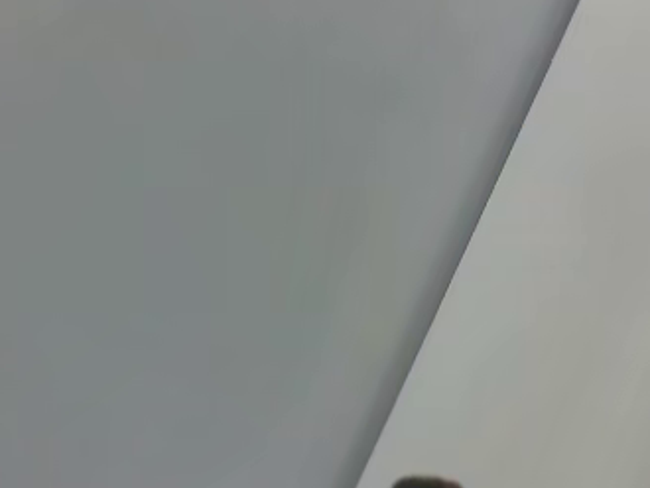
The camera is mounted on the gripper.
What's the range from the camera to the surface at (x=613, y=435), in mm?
577
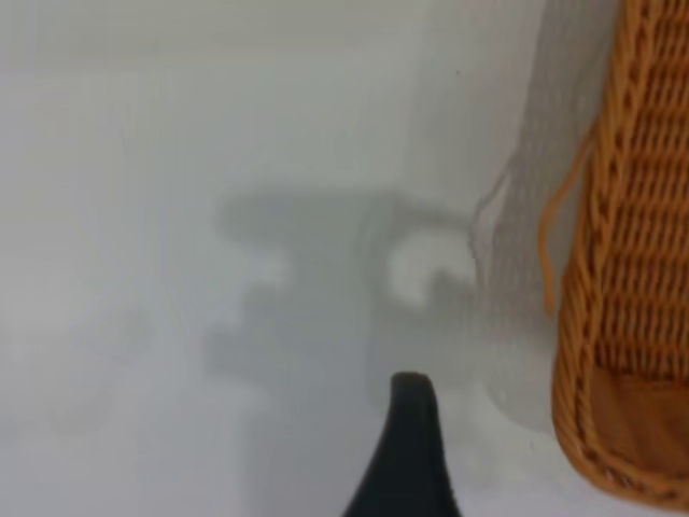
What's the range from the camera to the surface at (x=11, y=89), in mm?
347
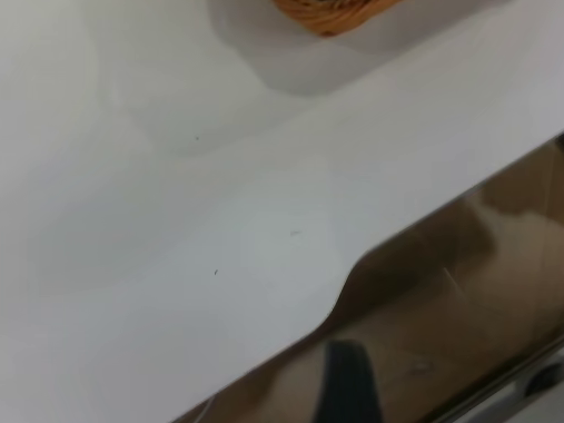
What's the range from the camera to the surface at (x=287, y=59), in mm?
474
